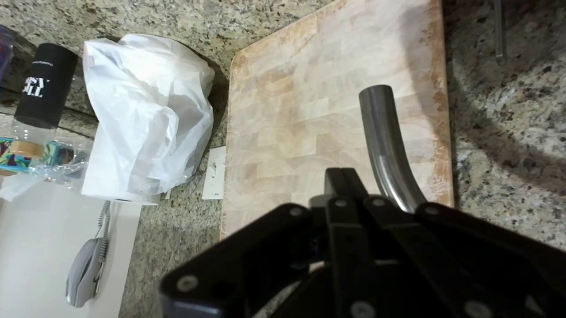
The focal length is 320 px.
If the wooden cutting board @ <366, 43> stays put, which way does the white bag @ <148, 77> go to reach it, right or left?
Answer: right
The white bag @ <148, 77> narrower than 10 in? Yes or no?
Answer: yes
